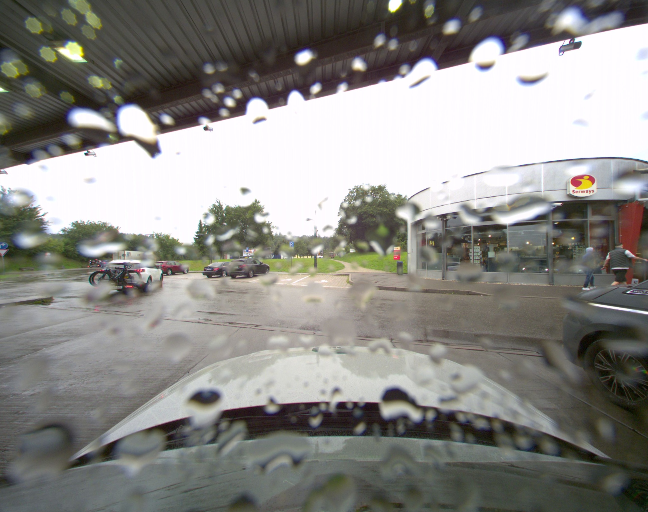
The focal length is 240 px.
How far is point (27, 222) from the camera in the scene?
39318mm

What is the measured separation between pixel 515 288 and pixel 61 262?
72.5 m

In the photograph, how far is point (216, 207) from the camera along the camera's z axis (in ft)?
175

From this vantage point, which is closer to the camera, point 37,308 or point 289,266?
point 37,308

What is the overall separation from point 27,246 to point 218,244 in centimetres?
2926

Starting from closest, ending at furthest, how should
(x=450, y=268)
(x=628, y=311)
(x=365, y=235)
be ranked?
(x=628, y=311) < (x=450, y=268) < (x=365, y=235)

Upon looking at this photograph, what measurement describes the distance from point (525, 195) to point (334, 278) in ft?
37.1

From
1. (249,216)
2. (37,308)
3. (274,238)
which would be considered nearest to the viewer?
(37,308)

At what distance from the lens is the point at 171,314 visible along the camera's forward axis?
678 cm

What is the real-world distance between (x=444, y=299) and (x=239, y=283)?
1259 cm

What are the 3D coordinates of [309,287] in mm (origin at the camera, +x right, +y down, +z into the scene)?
(-992, 1689, 12616)

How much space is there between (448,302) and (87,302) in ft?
43.2

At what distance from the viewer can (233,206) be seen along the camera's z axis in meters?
50.2

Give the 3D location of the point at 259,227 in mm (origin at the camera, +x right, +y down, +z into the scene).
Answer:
(-15005, -5896, 52908)

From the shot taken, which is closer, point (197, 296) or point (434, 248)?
point (197, 296)

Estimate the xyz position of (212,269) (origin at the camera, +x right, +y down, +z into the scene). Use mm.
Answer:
(-10309, 1334, 21457)

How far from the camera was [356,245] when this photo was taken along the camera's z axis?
54059 millimetres

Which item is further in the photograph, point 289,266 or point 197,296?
point 289,266

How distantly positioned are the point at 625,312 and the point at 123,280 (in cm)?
1412

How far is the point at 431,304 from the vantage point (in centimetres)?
770

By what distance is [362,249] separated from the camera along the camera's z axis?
5041 cm

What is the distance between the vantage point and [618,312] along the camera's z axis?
243 cm

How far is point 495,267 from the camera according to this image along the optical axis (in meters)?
12.3
